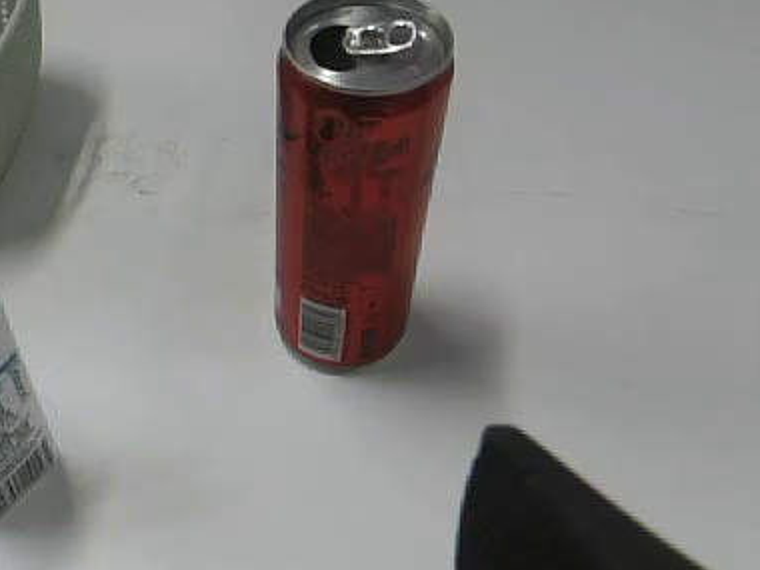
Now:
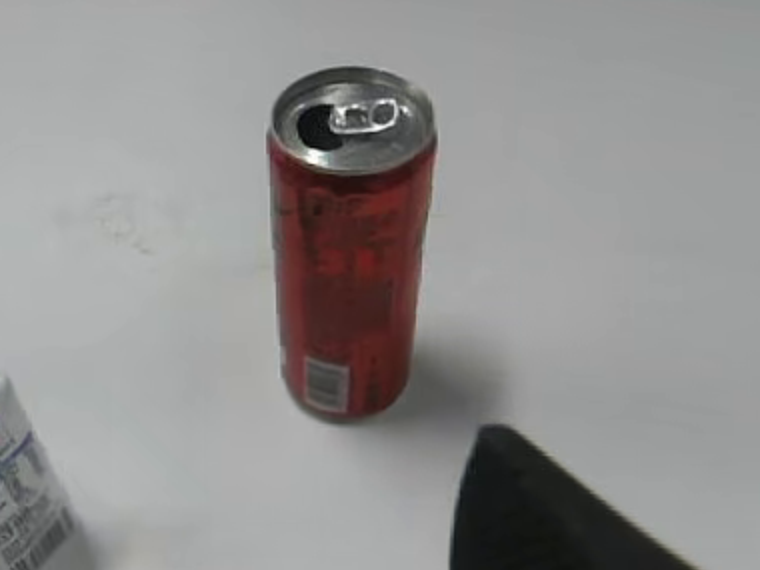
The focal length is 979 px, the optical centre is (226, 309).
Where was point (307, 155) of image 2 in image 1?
[319, 74]
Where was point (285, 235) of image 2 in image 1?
[290, 162]
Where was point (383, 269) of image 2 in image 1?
[389, 202]
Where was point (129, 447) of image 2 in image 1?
[114, 383]
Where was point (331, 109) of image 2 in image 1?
[345, 29]
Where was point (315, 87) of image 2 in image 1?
[329, 8]
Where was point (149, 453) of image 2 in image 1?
[135, 390]
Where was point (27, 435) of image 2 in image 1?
[11, 354]
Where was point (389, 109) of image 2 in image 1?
[406, 31]
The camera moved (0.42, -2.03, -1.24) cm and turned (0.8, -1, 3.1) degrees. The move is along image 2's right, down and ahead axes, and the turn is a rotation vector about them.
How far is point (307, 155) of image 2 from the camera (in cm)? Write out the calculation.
In image 1: (319, 74)
Lens distortion: small
Without the rotation = (319, 74) rotated by (-0.8, 1, -3.1) degrees = (323, 83)
Parallax in y = 83 − 155 = -72 px
Pixels from centre = 83 − 309 = -226 px
Depth = (focal length × move down − pixels from centre × move ahead) ÷ parallax = (979 × (-2.03) − (-226) × (-1.24)) ÷ (-72) = (-1987.37 − 280.24) ÷ (-72) = -2267.61 ÷ (-72) = 31.5 cm
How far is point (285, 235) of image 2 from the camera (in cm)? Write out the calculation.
In image 1: (290, 162)
Lens distortion: small
Without the rotation = (290, 162) rotated by (-0.8, 1, -3.1) degrees = (299, 172)
Parallax in y = 172 − 235 = -63 px
Pixels from centre = 172 − 309 = -137 px
Depth = (focal length × move down − pixels from centre × move ahead) ÷ parallax = (979 × (-2.03) − (-137) × (-1.24)) ÷ (-63) = (-1987.37 − 169.88) ÷ (-63) = -2157.25 ÷ (-63) = 34.2 cm
